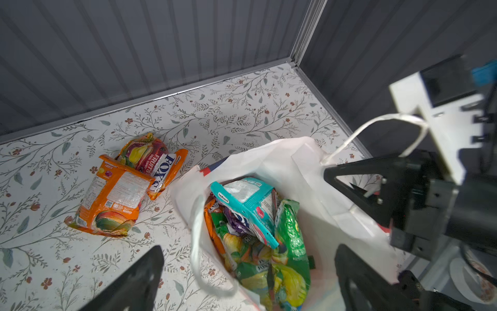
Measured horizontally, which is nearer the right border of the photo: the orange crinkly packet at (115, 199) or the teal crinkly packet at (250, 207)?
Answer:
the teal crinkly packet
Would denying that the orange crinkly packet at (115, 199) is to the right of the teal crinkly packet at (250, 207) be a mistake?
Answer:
no
